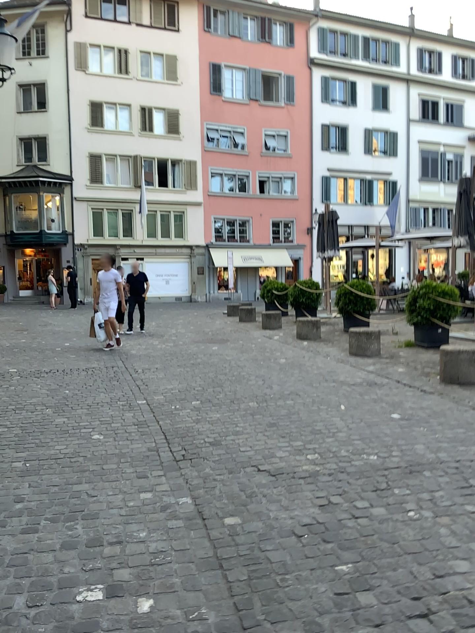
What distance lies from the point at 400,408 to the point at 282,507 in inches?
92.5

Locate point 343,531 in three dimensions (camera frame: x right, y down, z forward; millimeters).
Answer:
(549, 1135, 2688)

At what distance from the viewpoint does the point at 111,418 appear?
4.88 metres

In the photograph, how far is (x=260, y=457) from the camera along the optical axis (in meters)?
3.81

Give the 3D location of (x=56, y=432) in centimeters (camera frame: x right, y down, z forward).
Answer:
(-151, 104, 442)

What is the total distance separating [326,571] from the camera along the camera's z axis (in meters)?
2.35

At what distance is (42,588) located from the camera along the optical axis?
2244mm

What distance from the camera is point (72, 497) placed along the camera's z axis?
10.3 ft

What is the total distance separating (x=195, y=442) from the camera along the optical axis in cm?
417

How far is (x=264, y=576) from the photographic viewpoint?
234 centimetres

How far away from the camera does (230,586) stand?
2.28 m

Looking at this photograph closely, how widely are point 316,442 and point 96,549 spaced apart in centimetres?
201

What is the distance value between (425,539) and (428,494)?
0.56m

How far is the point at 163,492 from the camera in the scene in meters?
3.24

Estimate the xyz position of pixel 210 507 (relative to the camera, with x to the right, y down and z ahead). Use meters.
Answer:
(-0.15, 1.14, 3.03)
